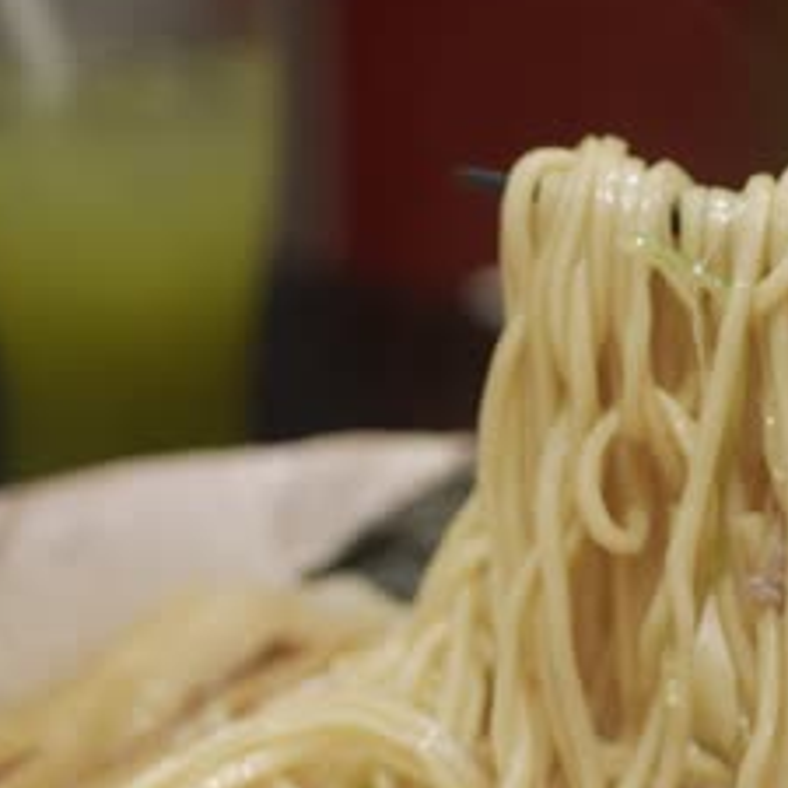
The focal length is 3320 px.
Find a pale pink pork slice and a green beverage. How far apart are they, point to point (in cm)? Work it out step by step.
Pale pink pork slice: at (141, 548), depth ~ 53.6 cm
Green beverage: at (113, 246), depth ~ 66.2 cm
Gap in the image plane ~ 6.0 cm
Depth gap = 66.2 - 53.6 = 12.6 cm
Straight-line distance = sqrt(gap in the image plane**2 + depth gap**2) = sqrt(6.0**2 + 12.6**2) = 14.0 cm
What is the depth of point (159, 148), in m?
0.653
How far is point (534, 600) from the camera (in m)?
0.451
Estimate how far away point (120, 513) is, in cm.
53.7
